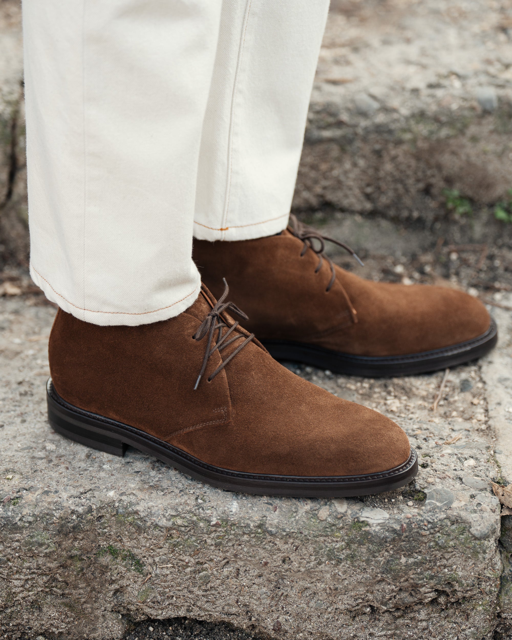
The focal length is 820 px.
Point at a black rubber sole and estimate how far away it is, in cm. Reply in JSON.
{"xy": [207, 473], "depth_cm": 61.5}
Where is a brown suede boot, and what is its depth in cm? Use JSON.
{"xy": [216, 408], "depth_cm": 59.6}
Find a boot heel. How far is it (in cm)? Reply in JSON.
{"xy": [82, 427], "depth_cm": 64.0}
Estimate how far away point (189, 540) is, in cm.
61.4
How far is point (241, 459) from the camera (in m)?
0.600
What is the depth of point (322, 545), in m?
0.609
